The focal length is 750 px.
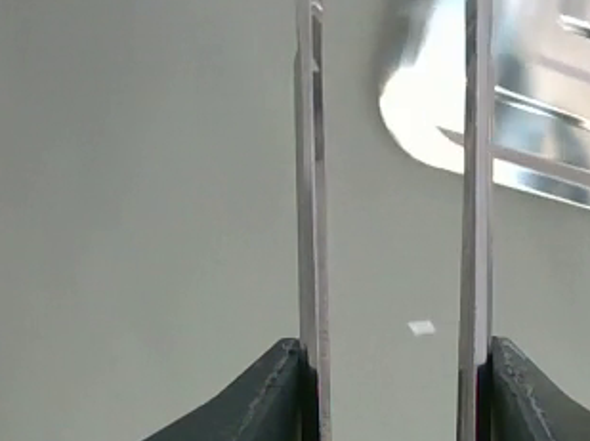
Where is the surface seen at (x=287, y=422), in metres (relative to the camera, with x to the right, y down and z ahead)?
(-0.001, 0.033, 0.120)

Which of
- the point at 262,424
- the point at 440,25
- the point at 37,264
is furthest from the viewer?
the point at 440,25

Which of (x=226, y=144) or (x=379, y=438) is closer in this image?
(x=226, y=144)

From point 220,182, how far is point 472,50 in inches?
5.32

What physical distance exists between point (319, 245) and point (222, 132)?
66 millimetres

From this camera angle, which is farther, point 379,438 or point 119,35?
point 379,438

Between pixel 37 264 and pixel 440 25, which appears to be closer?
pixel 37 264

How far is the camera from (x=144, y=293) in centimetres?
33.1

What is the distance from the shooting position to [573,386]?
38.1 cm

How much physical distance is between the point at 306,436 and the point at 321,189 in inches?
8.39

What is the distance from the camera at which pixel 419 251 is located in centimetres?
35.7

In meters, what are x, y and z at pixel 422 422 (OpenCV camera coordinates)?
(0.064, 0.101, 0.363)

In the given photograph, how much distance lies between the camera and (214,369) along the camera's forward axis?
0.340 m

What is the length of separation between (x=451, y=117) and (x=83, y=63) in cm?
16.4

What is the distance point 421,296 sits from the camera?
359 millimetres

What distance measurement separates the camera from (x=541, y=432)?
9.2 centimetres

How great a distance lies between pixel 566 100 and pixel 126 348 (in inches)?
9.54

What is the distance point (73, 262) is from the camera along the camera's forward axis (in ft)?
1.065

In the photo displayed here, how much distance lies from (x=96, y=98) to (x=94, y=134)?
1.5 centimetres

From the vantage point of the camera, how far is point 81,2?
1.049 feet

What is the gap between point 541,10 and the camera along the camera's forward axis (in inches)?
14.24

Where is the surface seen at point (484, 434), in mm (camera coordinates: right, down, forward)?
(34, 39, 131)

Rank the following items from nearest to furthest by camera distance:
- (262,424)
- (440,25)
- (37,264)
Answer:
(262,424), (37,264), (440,25)
